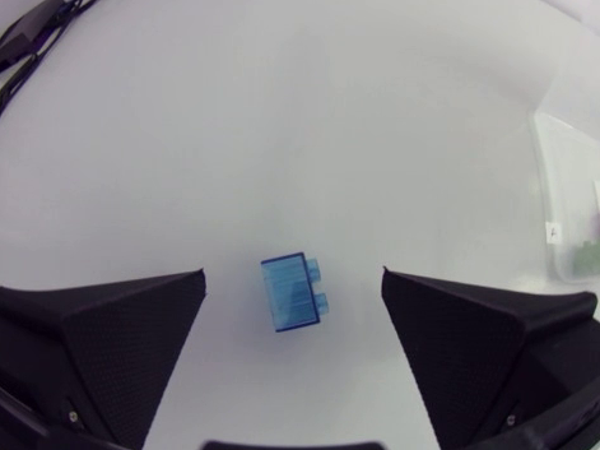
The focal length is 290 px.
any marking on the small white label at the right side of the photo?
Yes, it has a dark character on it that looks like a letter A.
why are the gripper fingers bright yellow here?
They aren't, they're black.
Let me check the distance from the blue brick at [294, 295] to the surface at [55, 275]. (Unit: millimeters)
About 189 millimetres
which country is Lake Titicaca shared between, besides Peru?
Lake Titicaca is shared between Peru and Bolivia.
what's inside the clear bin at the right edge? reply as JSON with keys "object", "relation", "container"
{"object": "something green", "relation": "in", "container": "clear bin"}
